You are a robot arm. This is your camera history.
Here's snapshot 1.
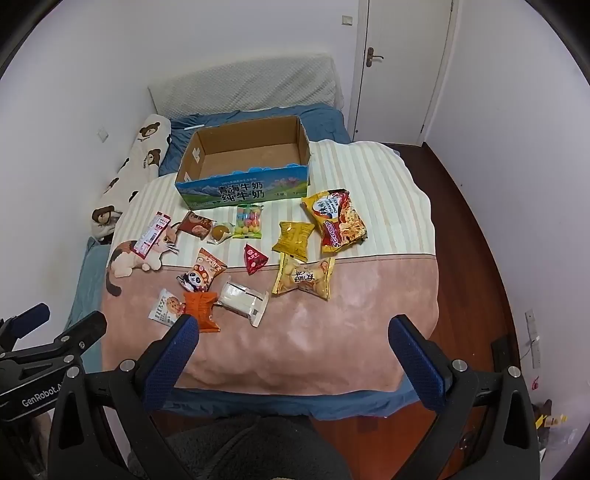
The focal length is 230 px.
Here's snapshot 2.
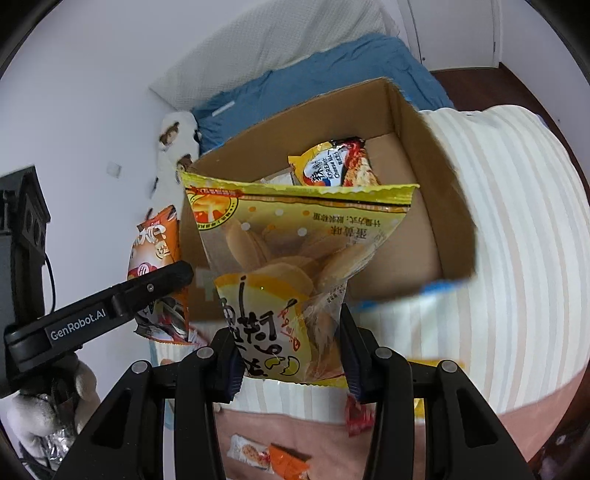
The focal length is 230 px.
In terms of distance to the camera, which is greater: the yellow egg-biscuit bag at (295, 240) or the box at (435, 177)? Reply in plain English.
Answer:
The box.
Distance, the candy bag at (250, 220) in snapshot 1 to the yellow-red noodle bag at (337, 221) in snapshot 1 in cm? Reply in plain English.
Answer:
Around 21.6 cm.
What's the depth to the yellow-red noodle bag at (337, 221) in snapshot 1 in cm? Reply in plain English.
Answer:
Somewhere near 49.4 cm.
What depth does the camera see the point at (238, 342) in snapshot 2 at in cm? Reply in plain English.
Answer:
Roughly 7.9 cm from the viewpoint.
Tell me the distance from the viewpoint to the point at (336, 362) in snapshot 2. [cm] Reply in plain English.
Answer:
9.5 cm from the camera.
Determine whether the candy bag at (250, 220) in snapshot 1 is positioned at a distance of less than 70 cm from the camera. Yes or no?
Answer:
Yes.
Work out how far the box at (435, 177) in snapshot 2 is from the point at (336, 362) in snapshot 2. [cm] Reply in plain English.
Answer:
Looks like 21.9 cm.
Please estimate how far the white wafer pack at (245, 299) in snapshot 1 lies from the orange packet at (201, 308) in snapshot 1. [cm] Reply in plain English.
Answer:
They're about 9.8 cm apart.
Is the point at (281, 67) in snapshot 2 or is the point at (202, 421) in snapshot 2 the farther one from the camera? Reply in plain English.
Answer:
The point at (281, 67) in snapshot 2 is further.
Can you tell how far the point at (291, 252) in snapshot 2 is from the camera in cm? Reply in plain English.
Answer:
Roughly 7.1 cm from the viewpoint.
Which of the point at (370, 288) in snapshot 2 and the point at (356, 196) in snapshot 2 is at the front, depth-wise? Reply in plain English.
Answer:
Should be the point at (356, 196) in snapshot 2.
